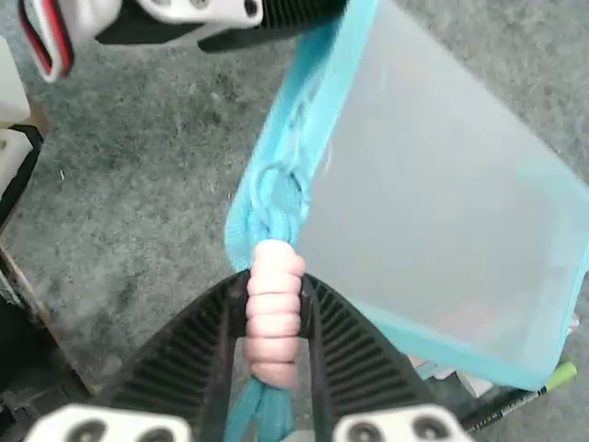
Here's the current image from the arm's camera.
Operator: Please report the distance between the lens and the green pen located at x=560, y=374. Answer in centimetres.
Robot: Around 27.5cm.
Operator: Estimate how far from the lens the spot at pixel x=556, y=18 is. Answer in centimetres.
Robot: Around 27.1cm.
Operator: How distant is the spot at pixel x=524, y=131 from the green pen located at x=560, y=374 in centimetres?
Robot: Around 16.2cm.
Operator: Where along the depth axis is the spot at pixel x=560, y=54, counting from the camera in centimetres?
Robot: Around 27.2cm.
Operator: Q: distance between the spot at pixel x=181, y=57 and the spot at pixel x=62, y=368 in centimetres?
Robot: Around 18.5cm.
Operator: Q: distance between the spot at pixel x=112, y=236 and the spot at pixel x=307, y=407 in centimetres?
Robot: Around 15.5cm.
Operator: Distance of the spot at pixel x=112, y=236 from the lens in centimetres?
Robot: Around 23.3cm.
